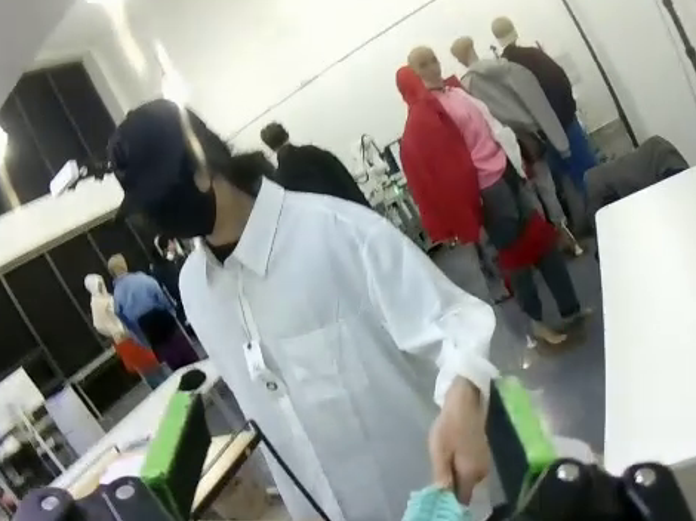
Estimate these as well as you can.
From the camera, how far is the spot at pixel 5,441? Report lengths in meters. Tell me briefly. 4.33 metres from the camera.
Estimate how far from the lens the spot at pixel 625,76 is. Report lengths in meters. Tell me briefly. The spot at pixel 625,76 sits about 3.00 metres away.
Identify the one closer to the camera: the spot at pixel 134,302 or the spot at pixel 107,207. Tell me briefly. Pretty sure it's the spot at pixel 134,302.
